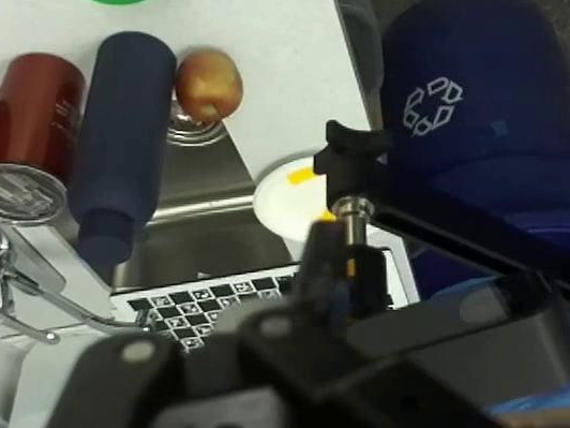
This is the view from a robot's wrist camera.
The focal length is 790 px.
<question>How far is the spot at pixel x=456, y=231 located from the spot at pixel x=318, y=362, in cm? A rough figure will do.</question>
<answer>approximately 28 centimeters</answer>
<question>How far is the spot at pixel x=481, y=349 located from the spot at pixel x=491, y=33, in cm? A rough figure will do.</question>
<answer>approximately 138 centimeters</answer>
<question>How far is the spot at pixel x=153, y=257 located from the spot at pixel x=39, y=278, in cm? A rough figure will do.</question>
<answer>approximately 15 centimeters</answer>
<question>What's farther from the viewpoint: the spot at pixel x=39, y=278 or the spot at pixel x=491, y=33?</question>
<answer>the spot at pixel x=491, y=33</answer>
<question>What is the depth value of the spot at pixel x=456, y=231, in cm? A rough figure will do.</question>
<answer>approximately 38 centimeters</answer>
